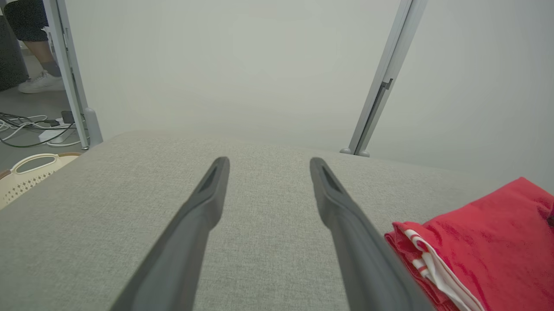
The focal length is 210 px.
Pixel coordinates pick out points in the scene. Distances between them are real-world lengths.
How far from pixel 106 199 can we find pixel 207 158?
156 mm

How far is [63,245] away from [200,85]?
60.1 centimetres

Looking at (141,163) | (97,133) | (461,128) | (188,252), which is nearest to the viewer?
(188,252)

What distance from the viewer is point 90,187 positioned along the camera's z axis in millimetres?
286

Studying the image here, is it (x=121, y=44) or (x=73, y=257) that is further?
(x=121, y=44)

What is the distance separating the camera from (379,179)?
0.394 m

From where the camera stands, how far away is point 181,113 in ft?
2.514

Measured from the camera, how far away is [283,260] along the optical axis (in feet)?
0.749

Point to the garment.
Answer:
[480, 245]

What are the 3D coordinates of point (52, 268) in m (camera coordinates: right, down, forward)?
(-0.212, 0.108, 0.189)

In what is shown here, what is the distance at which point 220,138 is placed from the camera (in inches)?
18.28

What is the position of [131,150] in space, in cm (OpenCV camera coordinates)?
(-26.4, -0.9, 37.9)

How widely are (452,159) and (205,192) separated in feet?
3.238

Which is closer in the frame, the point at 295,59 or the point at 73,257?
the point at 73,257

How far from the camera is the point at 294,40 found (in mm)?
614

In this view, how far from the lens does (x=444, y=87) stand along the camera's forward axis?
25.83 inches

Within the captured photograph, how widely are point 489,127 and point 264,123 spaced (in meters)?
0.790

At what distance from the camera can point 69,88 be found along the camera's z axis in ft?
2.433
